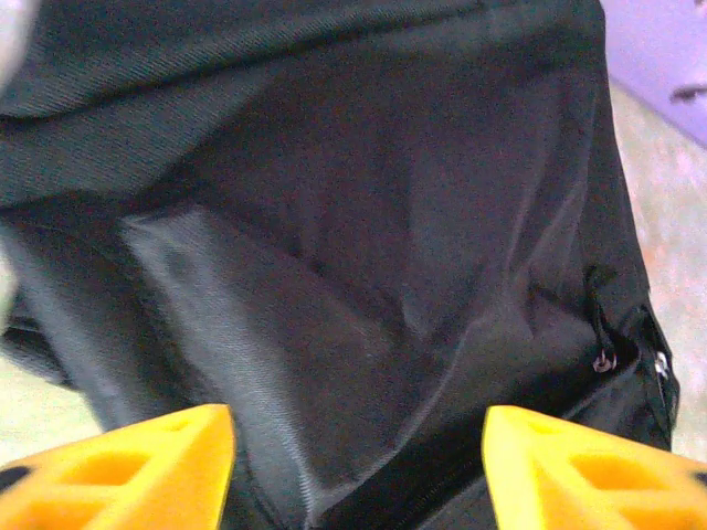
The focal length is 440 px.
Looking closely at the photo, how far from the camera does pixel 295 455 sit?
139 mm

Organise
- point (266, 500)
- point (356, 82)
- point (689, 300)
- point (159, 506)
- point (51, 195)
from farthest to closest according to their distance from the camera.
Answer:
point (689, 300)
point (356, 82)
point (266, 500)
point (51, 195)
point (159, 506)

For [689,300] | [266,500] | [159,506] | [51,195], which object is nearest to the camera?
[159,506]

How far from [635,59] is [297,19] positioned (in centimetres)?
40.2

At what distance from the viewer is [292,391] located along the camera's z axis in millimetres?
142

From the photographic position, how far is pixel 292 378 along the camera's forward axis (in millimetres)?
143

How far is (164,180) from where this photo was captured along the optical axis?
141 millimetres

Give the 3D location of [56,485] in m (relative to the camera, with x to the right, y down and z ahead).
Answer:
(-0.042, 0.031, 0.061)

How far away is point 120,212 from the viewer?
137 mm

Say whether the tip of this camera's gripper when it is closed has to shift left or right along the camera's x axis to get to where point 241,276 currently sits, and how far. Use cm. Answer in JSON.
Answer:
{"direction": "left", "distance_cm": 3.7}

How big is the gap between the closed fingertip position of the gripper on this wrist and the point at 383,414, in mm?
70

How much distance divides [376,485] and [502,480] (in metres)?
0.09

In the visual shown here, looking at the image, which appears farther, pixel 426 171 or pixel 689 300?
pixel 689 300

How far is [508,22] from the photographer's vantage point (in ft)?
0.71

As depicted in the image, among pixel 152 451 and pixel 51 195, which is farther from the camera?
pixel 51 195

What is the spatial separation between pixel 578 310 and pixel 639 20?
0.30 meters

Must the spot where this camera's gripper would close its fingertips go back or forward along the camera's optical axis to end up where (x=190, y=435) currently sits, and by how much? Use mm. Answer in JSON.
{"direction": "back", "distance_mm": 21}

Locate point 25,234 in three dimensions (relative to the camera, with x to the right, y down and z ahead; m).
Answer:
(-0.096, -0.009, 0.126)

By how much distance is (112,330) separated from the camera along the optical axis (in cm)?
13.4

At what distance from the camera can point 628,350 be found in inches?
9.95

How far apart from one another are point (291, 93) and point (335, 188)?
0.04 m

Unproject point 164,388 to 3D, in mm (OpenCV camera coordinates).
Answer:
(-62, 41, 142)

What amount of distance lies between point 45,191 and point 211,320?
0.06m

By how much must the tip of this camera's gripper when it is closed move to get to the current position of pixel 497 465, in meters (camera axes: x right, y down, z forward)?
(0.028, 0.011, -0.008)

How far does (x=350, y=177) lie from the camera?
0.558 feet

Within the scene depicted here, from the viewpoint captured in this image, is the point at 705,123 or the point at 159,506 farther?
the point at 705,123

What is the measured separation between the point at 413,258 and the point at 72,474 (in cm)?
13.7
